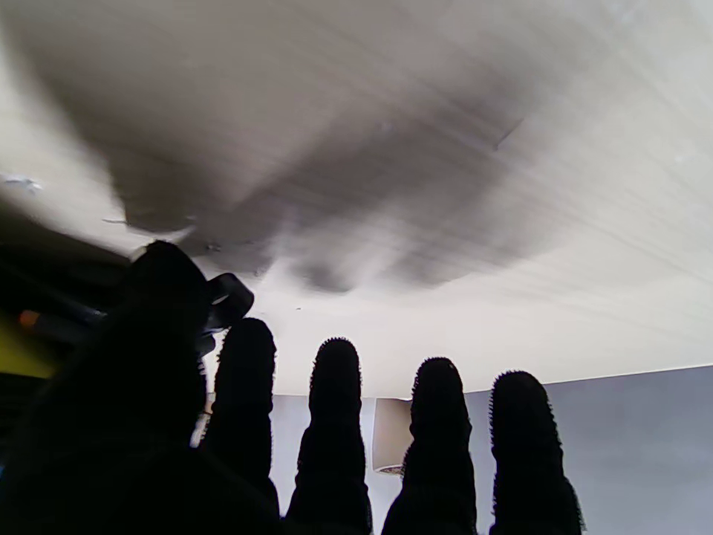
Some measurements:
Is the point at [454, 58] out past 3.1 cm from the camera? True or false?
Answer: True
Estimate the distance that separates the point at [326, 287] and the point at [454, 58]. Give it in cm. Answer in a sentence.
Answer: I'd say 11.0 cm.
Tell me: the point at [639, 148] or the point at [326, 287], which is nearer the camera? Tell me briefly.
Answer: The point at [639, 148], it seems.
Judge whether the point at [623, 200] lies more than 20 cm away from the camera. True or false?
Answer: False
